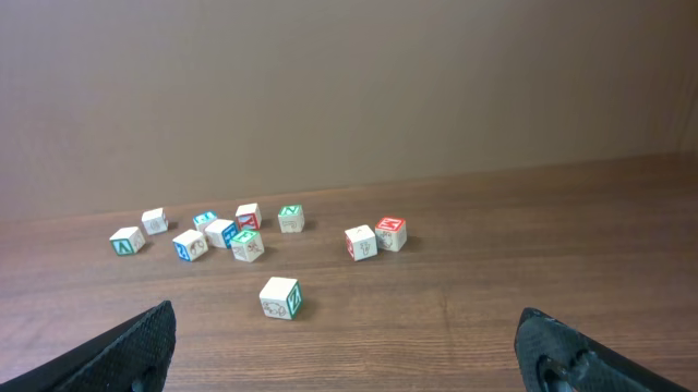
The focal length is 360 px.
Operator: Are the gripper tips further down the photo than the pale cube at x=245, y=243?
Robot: yes
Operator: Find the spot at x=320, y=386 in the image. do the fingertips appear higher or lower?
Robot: higher
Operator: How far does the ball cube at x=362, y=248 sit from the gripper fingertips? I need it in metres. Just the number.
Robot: 0.334
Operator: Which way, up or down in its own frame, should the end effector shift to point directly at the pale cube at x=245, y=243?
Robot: down
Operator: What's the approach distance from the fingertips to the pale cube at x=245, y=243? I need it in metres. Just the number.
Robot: 0.313
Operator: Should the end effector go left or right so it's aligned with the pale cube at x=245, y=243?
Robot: left
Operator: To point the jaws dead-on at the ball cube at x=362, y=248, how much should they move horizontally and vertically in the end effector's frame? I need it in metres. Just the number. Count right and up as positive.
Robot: 0.018, -0.165
